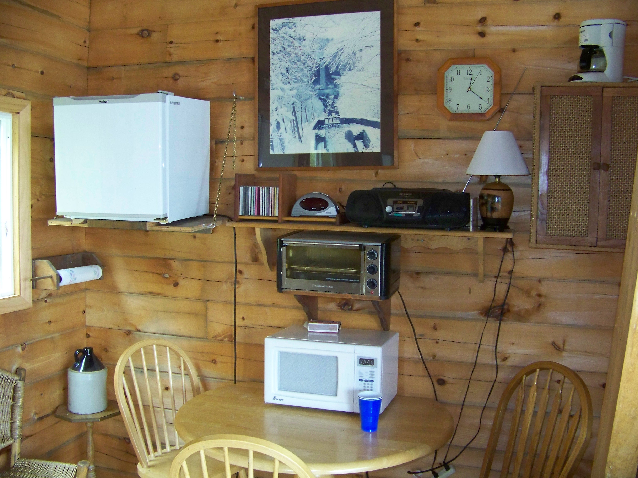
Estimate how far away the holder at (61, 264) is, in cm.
312.7
